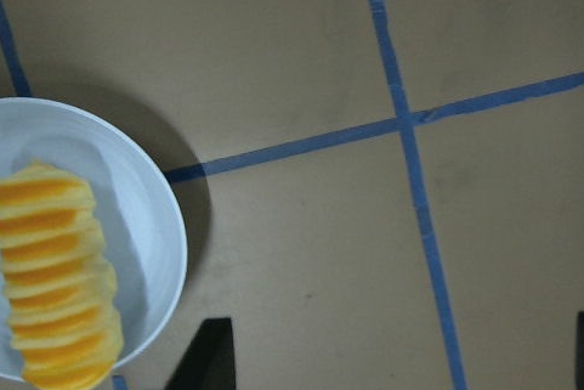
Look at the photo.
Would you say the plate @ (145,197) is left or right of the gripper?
left
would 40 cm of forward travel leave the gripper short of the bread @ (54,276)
no
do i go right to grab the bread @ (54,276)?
no
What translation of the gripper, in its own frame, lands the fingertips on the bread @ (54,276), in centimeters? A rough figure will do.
20 left / 6 down / 18 forward
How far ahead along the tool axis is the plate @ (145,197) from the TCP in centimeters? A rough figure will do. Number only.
23
